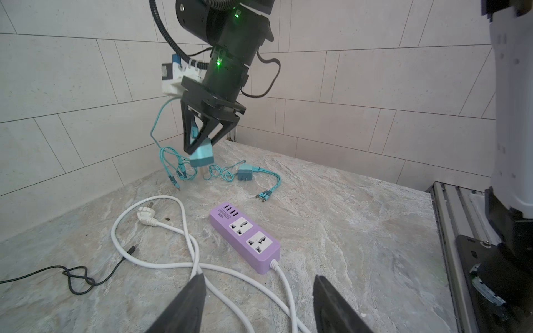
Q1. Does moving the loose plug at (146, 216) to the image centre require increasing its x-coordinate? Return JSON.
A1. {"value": "yes"}

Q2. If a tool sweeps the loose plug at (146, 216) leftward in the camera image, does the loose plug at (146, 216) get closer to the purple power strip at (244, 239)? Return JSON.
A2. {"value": "no"}

